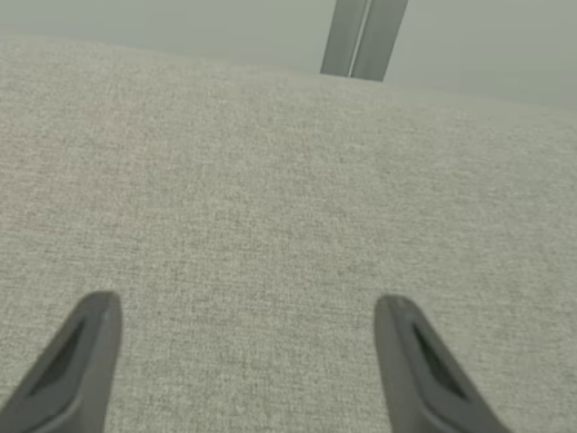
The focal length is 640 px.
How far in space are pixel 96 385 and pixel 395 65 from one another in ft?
2.26

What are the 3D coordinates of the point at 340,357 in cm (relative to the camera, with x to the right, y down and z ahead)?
(1.7, 4.5, 20.0)

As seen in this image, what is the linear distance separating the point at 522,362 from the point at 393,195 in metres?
0.10

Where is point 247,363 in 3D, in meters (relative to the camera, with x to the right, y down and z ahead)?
(-0.013, 0.045, 0.190)

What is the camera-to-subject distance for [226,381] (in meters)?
0.18

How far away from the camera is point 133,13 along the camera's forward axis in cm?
67.8

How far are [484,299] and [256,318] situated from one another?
8.7 cm

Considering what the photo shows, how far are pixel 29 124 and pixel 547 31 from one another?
603 millimetres

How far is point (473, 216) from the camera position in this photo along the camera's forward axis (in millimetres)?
280

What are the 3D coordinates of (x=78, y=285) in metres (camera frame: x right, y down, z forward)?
(-0.070, 0.023, 0.204)

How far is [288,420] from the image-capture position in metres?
0.18

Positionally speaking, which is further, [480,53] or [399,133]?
[480,53]

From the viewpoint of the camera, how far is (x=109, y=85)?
13.00 inches

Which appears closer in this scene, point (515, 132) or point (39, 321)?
point (39, 321)

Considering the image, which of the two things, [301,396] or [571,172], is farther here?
[571,172]

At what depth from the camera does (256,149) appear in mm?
295

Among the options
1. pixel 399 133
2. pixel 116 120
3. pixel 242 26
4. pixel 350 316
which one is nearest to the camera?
pixel 350 316

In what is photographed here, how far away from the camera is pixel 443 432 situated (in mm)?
76

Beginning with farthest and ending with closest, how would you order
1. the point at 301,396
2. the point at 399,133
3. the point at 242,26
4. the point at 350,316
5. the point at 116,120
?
the point at 242,26
the point at 399,133
the point at 116,120
the point at 350,316
the point at 301,396

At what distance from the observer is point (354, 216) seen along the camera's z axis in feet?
0.86

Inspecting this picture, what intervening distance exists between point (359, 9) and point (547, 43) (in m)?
0.21

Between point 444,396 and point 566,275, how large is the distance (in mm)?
197

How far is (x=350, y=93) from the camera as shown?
383 millimetres
